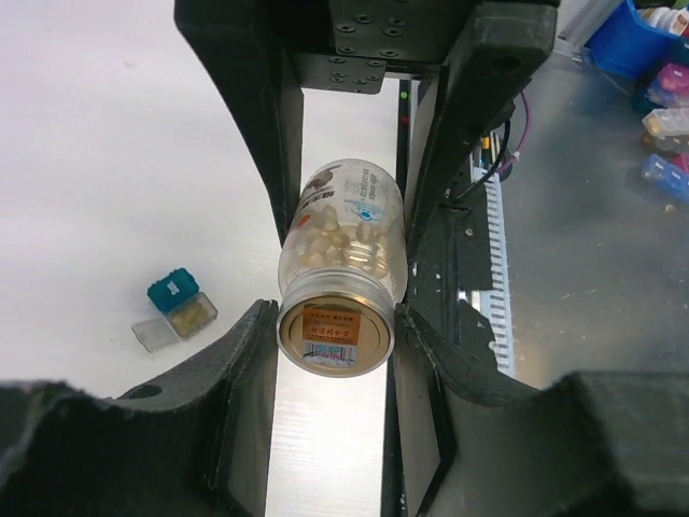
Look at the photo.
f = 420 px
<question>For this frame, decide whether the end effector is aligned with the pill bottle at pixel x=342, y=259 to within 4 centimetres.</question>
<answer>Yes.</answer>
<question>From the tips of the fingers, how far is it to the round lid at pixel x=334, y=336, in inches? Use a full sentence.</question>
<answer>From the end effector fingertips to the round lid at pixel x=334, y=336 it is 0.5 inches.</answer>
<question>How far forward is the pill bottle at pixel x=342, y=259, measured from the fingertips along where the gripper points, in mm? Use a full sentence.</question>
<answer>Ignoring sideways offset, the pill bottle at pixel x=342, y=259 is ahead of the fingertips along the tool axis by 10 millimetres.</answer>
